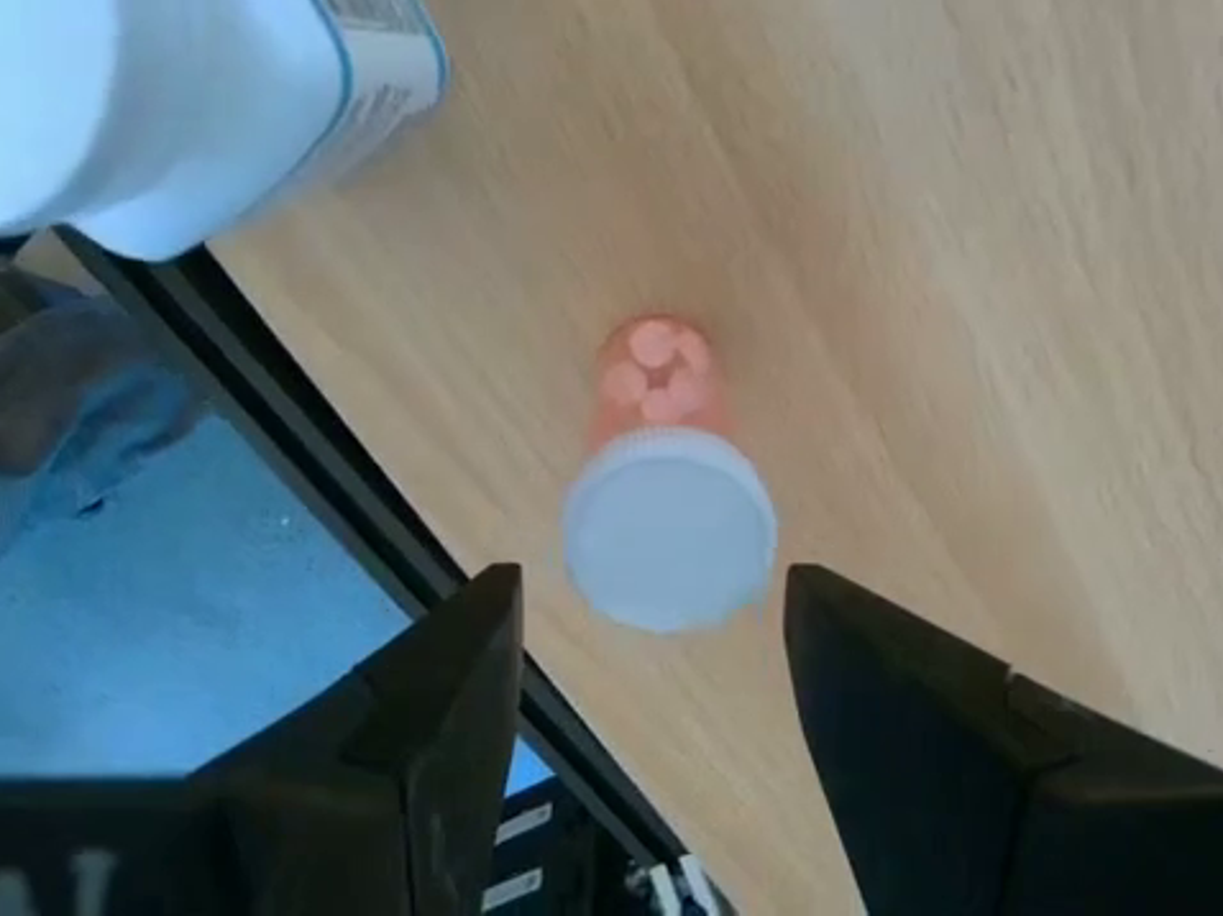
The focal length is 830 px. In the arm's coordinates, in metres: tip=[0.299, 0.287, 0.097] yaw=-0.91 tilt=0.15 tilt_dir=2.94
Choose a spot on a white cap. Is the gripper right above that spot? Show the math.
White cap: at (671, 510)
Going straight down, the gripper lands at: (674, 596)
Gap right in the image ≈ -0.002 m
Gap up in the image ≈ 0.015 m
Image right, in the arm's axes = (cos(yaw), sin(yaw)) = (cos(-0.91), sin(-0.91)) = (0.614, -0.790)
Image up, in the arm's axes = (-sin(yaw), cos(yaw)) = (0.790, 0.614)
Move = gap right × image right + gap up × image up = -0.002 × (0.614, -0.790) + 0.015 × (0.790, 0.614) = (0.011, 0.011) m
Goal = tip + move = (0.299, 0.287) + (0.011, 0.011) = (0.310, 0.298) m
Distance to move = √(0.011² + 0.011²) = 0.016 m
Lined up (within 0.02 m)? 0.016 < 0.02, so yes
